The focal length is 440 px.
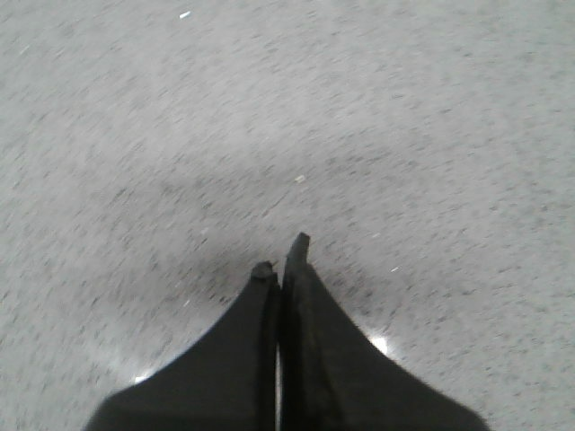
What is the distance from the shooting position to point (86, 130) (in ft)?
0.989

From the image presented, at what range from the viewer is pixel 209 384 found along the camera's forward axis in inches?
2.51

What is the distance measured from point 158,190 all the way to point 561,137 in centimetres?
27.8

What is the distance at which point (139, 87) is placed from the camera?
31.0 centimetres

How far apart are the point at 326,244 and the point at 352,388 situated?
224mm

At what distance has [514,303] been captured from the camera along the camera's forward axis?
0.926 ft

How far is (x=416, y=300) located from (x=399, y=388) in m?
0.228

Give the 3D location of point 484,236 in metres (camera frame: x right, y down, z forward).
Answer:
(0.129, 0.027, 0.291)

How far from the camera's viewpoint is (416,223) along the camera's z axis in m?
0.292

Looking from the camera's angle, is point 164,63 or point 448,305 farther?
point 164,63

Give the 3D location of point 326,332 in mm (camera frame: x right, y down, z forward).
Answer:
(7, 26, 83)

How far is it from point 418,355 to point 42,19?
34.5 centimetres

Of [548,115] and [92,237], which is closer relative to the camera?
[92,237]

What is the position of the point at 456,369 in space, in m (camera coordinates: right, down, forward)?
(0.103, 0.107, 0.272)

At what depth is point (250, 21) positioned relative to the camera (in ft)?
1.060

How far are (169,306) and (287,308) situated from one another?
0.188 m

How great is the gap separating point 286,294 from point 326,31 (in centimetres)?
25.3

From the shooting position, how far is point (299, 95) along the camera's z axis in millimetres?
311

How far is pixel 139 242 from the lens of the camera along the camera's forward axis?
0.285 meters

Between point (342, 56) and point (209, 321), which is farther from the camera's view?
point (342, 56)

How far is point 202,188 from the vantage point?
294 millimetres
